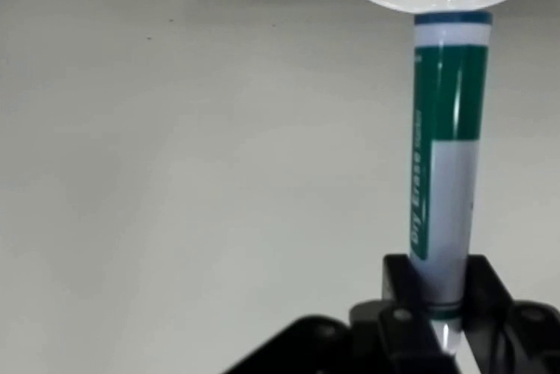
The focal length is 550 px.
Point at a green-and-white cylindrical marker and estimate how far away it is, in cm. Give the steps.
Position in the image: (451, 32)
Endpoints: (411, 180), (474, 182)
Span in pixels = √((474 - 411)² + (182 - 180)²) = 63 px
True span ≈ 1.6 cm
Depth = focal length × true span / span in pixels = 550 × 1.6 / 63 = 14.0 cm
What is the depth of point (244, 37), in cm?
48.7
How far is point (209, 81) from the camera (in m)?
0.490
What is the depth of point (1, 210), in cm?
49.9
